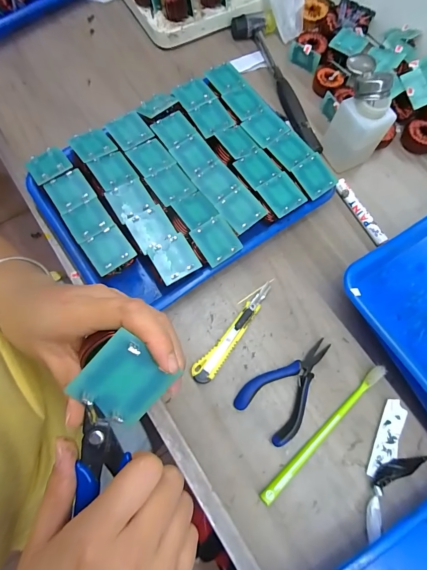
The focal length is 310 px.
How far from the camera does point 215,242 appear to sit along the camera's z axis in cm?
34.9

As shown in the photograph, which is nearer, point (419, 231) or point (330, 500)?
point (330, 500)

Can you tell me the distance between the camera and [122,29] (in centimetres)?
52.2

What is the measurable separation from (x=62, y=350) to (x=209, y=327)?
0.664 feet

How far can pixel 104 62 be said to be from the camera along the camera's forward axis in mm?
497

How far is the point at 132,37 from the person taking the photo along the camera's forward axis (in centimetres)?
51.4

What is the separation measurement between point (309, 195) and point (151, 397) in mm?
306

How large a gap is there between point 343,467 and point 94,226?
0.376 m

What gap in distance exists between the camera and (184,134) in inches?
15.36

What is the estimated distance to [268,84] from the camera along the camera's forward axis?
498mm

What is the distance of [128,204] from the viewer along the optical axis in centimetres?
36.1

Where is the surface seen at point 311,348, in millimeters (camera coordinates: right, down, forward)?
(114, 74, 365)

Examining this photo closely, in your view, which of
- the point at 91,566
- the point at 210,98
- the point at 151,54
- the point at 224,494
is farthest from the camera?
the point at 151,54

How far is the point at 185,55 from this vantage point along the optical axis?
0.503 m

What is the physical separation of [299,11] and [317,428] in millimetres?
613

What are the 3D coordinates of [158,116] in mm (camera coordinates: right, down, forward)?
(-70, -214, 396)

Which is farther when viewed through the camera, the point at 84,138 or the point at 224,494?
the point at 84,138

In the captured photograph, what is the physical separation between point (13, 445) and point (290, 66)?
62.5 centimetres

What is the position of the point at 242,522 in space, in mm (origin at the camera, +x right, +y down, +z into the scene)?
(29, 238, 312)

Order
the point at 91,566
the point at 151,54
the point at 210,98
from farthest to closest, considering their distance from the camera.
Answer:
the point at 151,54
the point at 210,98
the point at 91,566

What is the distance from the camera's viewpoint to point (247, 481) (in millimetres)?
323

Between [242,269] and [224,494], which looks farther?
[242,269]

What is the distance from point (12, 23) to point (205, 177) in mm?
424
